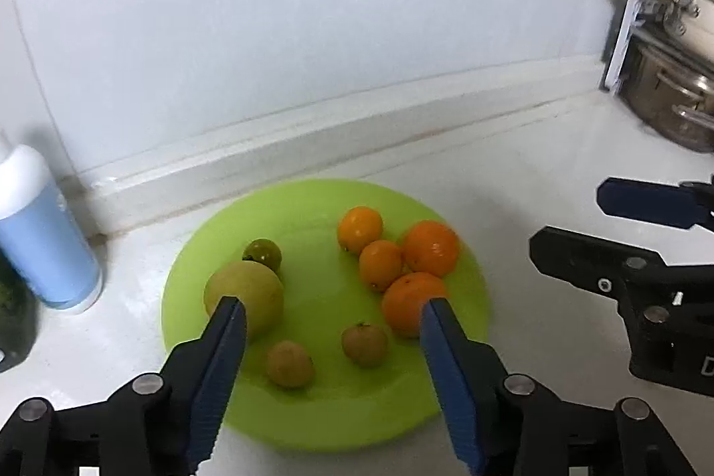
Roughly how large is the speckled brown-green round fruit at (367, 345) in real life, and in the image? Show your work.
Real size ≈ 2.8 cm
Edges: (342, 345), (388, 345)
Size in the image = 388 - 342 = 46 px
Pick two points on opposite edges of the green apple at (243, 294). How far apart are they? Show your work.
Real size ≈ 5.0 cm
Edges: (211, 276), (281, 315)
Size in the image = √((281 - 211)² + (315 - 276)²) = 80 px
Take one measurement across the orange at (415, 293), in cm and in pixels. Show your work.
Real size ≈ 4.1 cm
Edges: (391, 327), (430, 274)
Size in the image = √((430 - 391)² + (327 - 274)²) = 66 px
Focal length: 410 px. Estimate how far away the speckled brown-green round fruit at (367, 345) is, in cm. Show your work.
Distance = focal length × real size / size in the image = 410 × 2.8 / 46 = 25.0 cm
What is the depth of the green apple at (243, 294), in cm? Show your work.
Distance = focal length × real size / size in the image = 410 × 5.0 / 80 = 25.6 cm
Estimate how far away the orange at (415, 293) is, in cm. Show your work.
Distance = focal length × real size / size in the image = 410 × 4.1 / 66 = 25.5 cm
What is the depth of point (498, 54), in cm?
43.4
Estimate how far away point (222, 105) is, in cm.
32.9
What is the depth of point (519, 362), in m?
0.243
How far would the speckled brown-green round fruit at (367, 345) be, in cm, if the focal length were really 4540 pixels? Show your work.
Distance = focal length × real size / size in the image = 4540 × 2.8 / 46 = 276.3 cm
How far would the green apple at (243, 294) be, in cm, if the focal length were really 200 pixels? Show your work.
Distance = focal length × real size / size in the image = 200 × 5.0 / 80 = 12.5 cm
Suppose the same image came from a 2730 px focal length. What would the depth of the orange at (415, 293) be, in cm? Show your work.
Distance = focal length × real size / size in the image = 2730 × 4.1 / 66 = 169.6 cm
